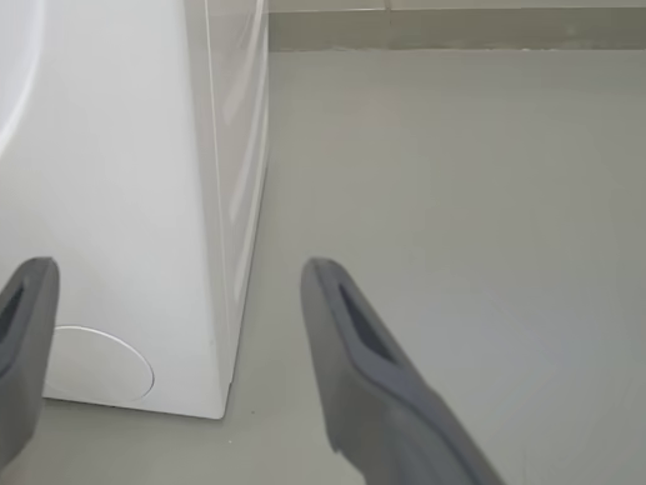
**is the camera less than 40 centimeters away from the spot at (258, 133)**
no

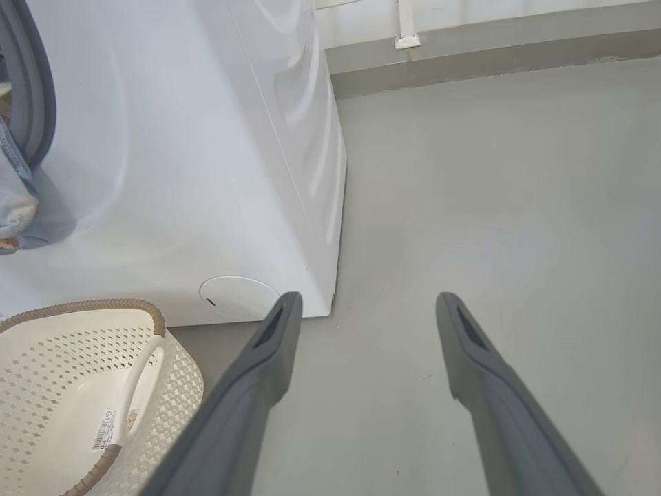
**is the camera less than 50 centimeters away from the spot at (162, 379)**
yes

